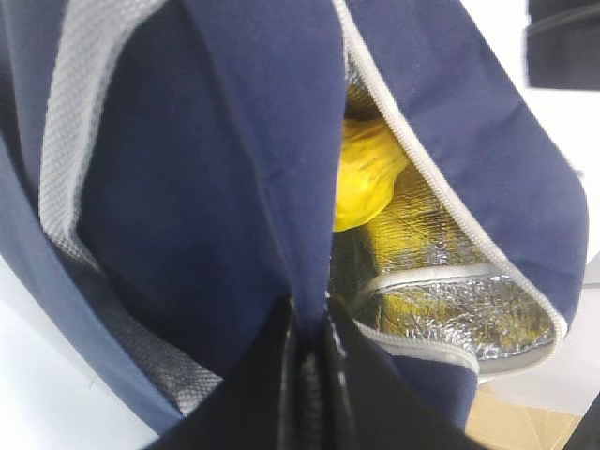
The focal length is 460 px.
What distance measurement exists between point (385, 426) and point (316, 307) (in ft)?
0.134

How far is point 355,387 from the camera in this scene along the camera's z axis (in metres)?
0.077

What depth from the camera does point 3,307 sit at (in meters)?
0.257

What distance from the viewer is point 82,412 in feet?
0.877

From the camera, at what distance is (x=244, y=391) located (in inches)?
2.98

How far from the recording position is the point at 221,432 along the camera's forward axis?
6.4cm

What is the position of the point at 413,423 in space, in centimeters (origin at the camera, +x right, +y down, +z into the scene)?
(1.6, 3.1, 6.6)

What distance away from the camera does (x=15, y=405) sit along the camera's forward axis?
0.252 m

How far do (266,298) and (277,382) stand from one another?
0.186 ft

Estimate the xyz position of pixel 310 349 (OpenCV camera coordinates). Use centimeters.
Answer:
(0.2, 3.1, 10.1)

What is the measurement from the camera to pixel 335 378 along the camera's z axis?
3.31 inches

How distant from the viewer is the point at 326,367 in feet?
0.314

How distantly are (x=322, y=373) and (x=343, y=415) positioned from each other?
0.029m

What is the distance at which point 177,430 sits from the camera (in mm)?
65

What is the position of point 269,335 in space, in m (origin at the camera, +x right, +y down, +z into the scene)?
(-0.006, 0.026, 0.095)

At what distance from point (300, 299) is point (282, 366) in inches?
0.93
